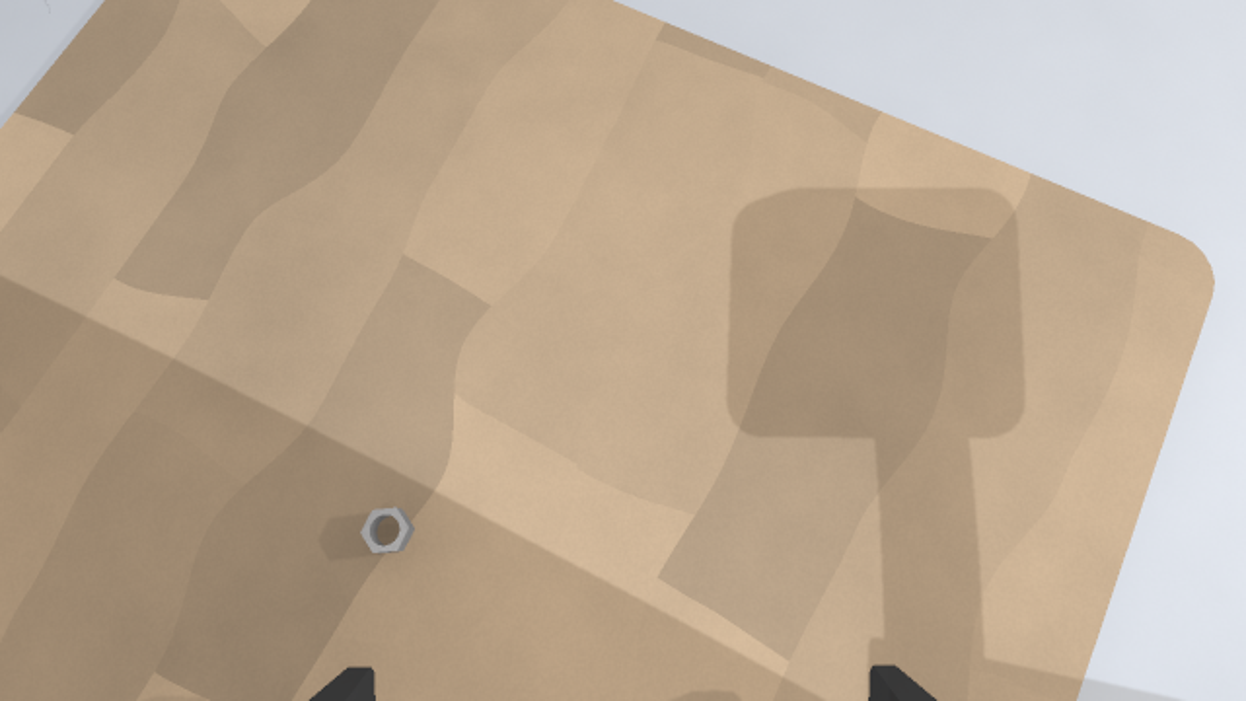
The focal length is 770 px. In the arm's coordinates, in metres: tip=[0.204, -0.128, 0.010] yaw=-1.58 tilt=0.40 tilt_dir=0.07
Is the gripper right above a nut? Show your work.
Nut: at (372, 530)
Going straight down, the gripper lands at: (624, 687)
Offset right in the picture ~ -0.057 m
Offset up in the picture ~ 0.033 m
Picture right, in the arm's axes = (cos(yaw), sin(yaw)) = (cos(-1.58), sin(-1.58)) = (-0.009, -1.000)
Picture up, in the arm's axes = (-sin(yaw), cos(yaw)) = (1.000, -0.009)
Move = offset right * picture right + offset up * picture up = -0.057 * (-0.009, -1.000) + 0.033 * (1.000, -0.009) = (0.034, 0.057) m
Goal = tip + move = (0.204, -0.128) + (0.034, 0.057) = (0.238, -0.071) m
Length of the move = sqrt(0.034**2 + 0.057**2) = 0.066 m
Lined up (within 0.02 m)? 0.066 >= 0.02, so no
